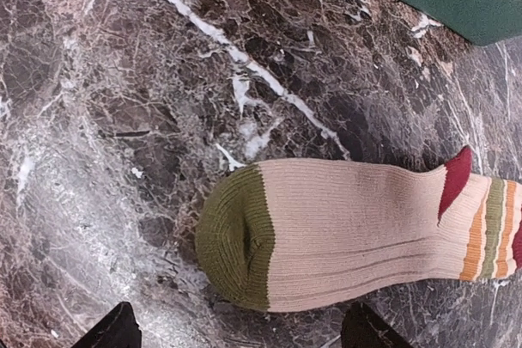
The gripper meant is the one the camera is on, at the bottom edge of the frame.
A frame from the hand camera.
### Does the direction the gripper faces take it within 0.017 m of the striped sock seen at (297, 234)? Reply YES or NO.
NO

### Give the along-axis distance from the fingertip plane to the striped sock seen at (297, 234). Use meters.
Roughly 0.064 m.

